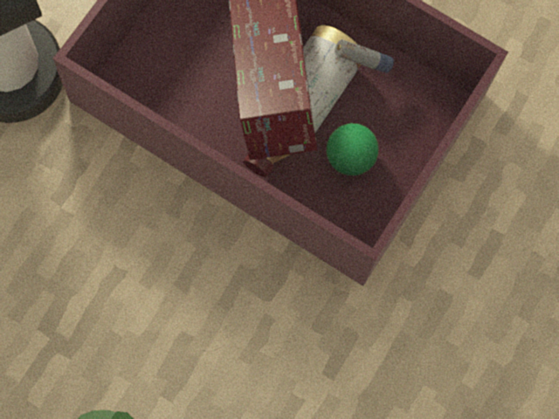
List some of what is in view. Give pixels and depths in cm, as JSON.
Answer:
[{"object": "battery", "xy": [363, 56], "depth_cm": 126.6}, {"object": "box", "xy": [272, 78], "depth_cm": 118.8}]

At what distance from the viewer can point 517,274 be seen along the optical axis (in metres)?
1.279

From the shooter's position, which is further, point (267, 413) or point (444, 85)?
point (444, 85)

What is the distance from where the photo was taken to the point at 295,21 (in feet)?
4.027

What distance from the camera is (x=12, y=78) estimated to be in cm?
125.4

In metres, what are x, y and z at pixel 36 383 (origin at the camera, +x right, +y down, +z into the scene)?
(-0.250, 0.179, 1.232)

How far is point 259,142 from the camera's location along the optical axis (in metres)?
1.195

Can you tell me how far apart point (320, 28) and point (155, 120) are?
0.735 ft

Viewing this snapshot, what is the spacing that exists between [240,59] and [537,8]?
37.7 centimetres

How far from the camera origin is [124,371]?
1238mm

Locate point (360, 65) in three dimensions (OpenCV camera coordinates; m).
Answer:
(0.088, -0.157, 1.302)

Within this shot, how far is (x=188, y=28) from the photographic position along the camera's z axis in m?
1.341

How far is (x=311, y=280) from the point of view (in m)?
1.270

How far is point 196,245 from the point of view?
4.189 feet

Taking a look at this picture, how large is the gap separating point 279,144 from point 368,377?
10.24 inches

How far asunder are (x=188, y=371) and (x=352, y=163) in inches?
10.85
